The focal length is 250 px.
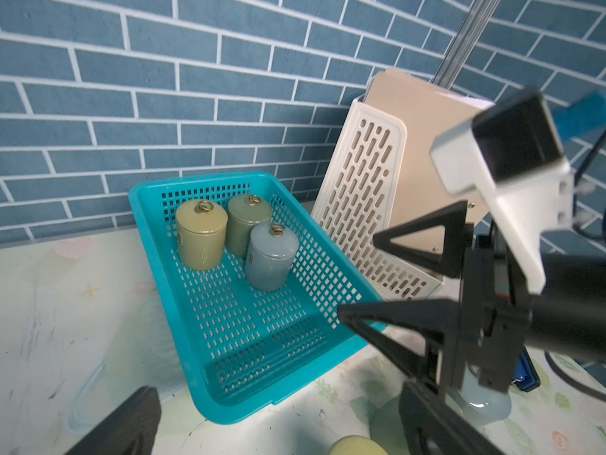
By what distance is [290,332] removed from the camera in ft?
1.29

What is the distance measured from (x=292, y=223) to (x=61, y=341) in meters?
0.36

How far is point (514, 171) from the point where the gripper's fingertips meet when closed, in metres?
0.14

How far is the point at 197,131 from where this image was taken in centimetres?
44.6

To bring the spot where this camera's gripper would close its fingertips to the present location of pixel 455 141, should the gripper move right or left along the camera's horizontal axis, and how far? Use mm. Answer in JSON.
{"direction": "right", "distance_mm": 85}

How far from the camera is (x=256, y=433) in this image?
288 millimetres

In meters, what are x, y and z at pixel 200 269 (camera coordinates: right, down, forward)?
(-0.178, 0.068, 0.419)

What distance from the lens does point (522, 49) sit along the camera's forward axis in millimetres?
589

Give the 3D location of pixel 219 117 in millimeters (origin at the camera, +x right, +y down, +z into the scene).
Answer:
(-151, -182, 453)

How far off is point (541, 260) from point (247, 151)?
0.47 meters

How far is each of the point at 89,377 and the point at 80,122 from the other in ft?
1.06

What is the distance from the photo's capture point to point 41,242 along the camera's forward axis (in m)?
0.40

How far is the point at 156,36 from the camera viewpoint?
0.34 metres

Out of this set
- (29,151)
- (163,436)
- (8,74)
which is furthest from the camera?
(29,151)

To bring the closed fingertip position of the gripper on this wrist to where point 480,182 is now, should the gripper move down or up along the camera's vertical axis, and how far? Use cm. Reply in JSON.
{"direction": "up", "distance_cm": 7.6}

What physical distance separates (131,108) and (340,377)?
0.49 meters

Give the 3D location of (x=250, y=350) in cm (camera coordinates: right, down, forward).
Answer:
(-7.7, 16.8, 35.4)

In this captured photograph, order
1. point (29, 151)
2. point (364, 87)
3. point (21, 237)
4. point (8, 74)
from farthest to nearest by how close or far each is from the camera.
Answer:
point (364, 87) → point (21, 237) → point (29, 151) → point (8, 74)

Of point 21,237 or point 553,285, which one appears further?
point 21,237

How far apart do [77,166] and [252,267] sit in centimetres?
31.1

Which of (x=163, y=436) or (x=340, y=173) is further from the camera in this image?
(x=340, y=173)

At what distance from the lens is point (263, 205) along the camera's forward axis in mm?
448

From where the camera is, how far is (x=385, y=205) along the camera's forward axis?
42.7 cm

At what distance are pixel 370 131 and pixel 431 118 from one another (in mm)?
77

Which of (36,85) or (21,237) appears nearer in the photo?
(36,85)

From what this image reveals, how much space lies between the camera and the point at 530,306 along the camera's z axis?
0.466ft

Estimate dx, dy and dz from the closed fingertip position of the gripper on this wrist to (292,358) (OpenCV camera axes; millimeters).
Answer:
(-8, 125, 272)
